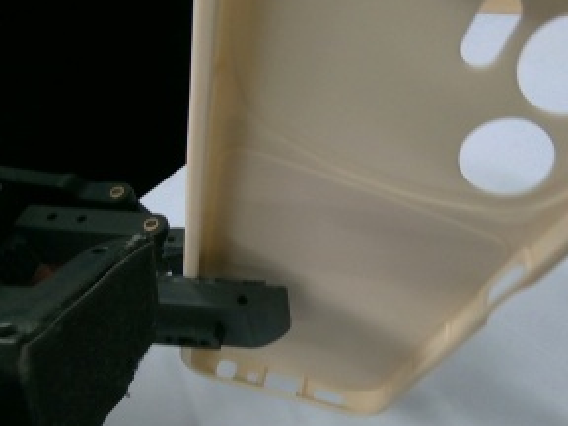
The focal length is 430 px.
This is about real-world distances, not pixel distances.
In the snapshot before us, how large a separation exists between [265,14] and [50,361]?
62 millimetres

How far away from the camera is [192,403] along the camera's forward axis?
261mm

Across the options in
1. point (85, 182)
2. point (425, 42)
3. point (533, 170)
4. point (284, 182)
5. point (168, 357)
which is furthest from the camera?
point (168, 357)

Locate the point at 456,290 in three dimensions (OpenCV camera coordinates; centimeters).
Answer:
(4.1, 1.8, 9.7)

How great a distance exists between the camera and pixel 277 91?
7.6 centimetres

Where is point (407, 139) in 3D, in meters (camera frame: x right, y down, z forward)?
(0.022, -0.013, 0.075)

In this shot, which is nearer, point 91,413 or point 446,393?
point 91,413

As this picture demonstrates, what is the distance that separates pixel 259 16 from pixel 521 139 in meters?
0.254

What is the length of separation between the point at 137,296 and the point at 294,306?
0.051 meters

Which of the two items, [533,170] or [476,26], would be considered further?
[476,26]

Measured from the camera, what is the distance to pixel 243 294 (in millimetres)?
106

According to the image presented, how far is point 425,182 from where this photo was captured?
8.0 cm

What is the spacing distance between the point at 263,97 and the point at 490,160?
0.768 ft

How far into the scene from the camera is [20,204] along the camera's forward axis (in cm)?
15.1

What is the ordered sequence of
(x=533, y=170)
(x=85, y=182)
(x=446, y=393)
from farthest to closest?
1. (x=533, y=170)
2. (x=446, y=393)
3. (x=85, y=182)

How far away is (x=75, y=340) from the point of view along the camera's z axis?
0.239ft

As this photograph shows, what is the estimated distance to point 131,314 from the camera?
0.089 metres

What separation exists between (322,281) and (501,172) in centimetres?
19.7

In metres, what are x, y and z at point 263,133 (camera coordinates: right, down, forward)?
(-0.004, -0.015, 0.083)

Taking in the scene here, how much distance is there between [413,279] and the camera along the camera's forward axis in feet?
0.323

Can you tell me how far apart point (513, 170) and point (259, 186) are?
0.711ft

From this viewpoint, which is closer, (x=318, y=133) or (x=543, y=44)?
(x=318, y=133)

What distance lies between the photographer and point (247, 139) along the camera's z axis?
8.5 centimetres
